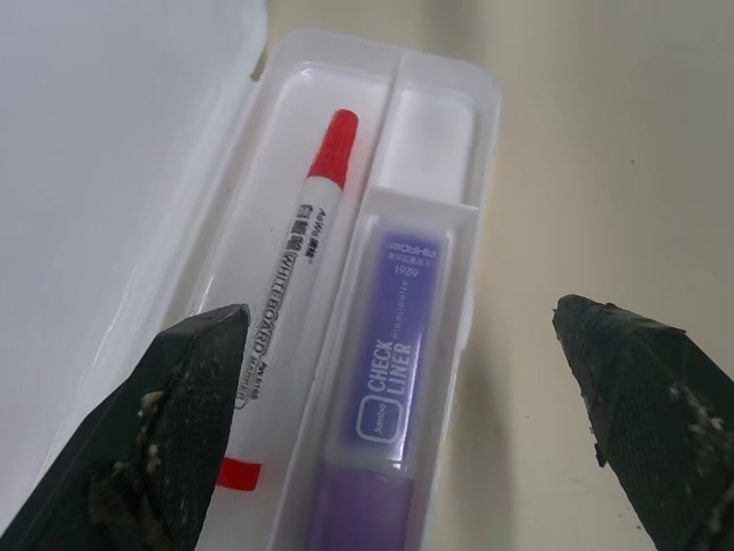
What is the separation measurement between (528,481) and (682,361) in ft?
0.258

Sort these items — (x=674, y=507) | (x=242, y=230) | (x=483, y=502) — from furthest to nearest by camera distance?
(x=242, y=230)
(x=483, y=502)
(x=674, y=507)

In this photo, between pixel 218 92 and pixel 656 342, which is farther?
pixel 218 92

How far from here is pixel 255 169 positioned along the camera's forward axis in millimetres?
168

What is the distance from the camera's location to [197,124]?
15.4 centimetres

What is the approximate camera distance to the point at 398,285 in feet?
0.494

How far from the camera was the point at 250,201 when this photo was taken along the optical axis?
6.41 inches

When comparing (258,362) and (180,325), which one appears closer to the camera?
(180,325)

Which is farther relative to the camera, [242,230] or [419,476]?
[242,230]

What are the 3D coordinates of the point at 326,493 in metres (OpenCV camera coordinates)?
(-0.012, 0.060, 0.127)

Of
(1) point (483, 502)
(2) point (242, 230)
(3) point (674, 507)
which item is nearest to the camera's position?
(3) point (674, 507)

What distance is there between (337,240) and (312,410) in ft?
0.187

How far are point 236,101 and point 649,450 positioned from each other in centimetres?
16.5

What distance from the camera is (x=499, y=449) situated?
13.6 cm

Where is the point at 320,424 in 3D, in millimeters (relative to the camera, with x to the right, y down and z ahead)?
(-15, 43, 135)

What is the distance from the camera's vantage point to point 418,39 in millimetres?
197

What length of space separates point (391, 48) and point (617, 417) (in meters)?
0.171

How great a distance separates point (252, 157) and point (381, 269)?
6.5 centimetres

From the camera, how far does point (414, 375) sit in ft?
0.460

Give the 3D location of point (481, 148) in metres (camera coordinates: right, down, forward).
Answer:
(0.042, -0.049, 0.173)

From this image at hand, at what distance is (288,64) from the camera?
0.188 meters

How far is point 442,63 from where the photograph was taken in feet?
0.626

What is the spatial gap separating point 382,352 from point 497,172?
8.2 centimetres
